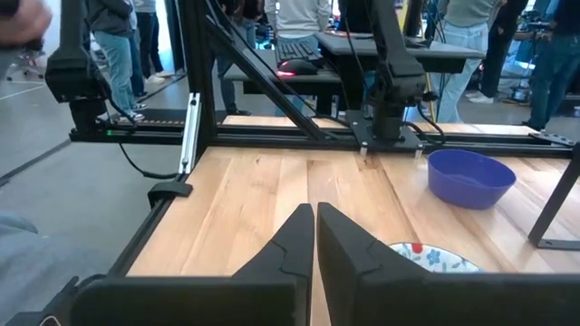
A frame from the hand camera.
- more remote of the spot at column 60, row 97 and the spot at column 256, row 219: the spot at column 60, row 97
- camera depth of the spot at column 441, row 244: 14.1 inches
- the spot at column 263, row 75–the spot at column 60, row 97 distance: 15.5 inches
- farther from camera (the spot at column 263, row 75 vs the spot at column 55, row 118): the spot at column 55, row 118
